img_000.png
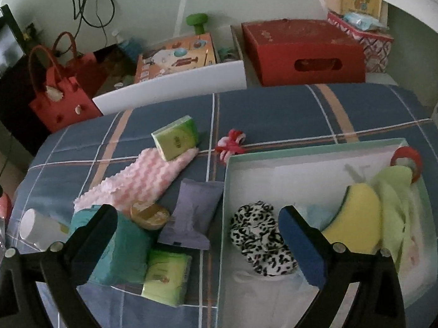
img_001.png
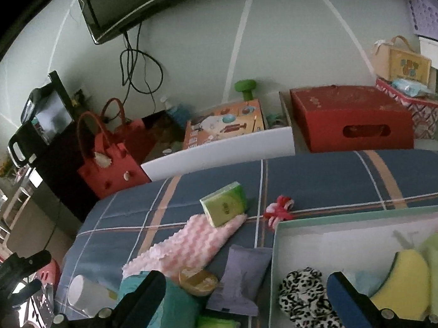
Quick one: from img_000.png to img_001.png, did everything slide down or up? down
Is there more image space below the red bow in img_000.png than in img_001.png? yes
